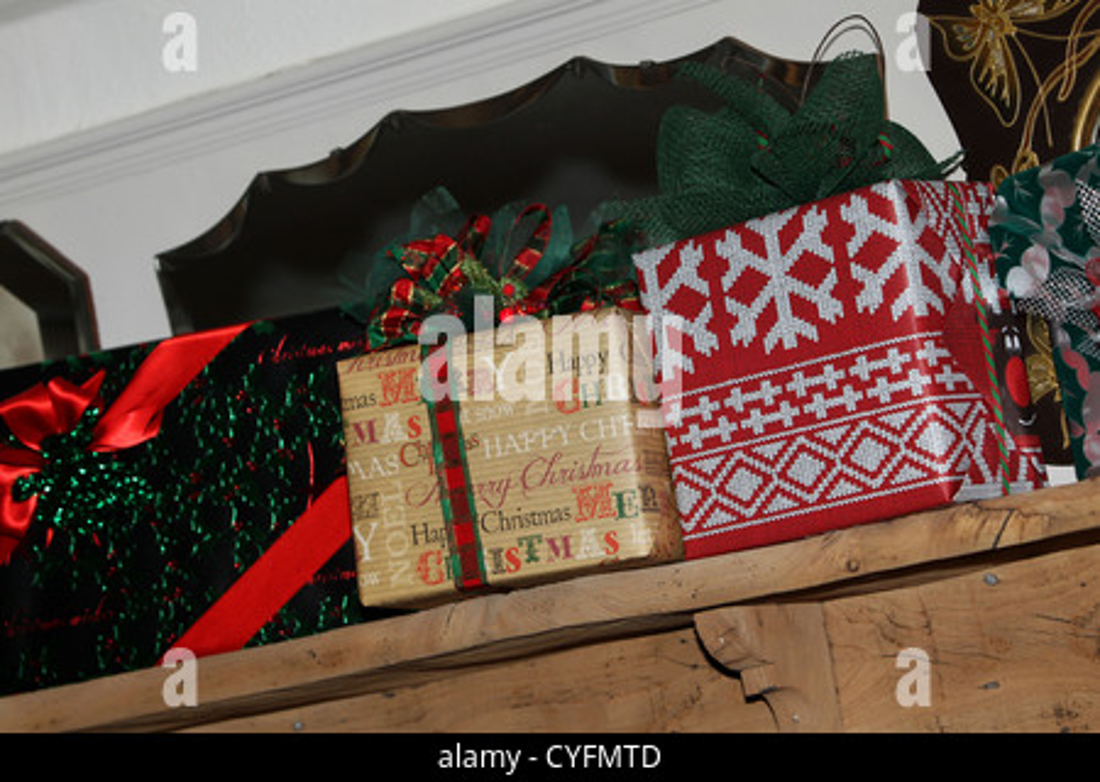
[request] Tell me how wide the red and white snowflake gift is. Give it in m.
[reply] 0.22
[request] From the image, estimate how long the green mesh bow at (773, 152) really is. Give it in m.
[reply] 0.23
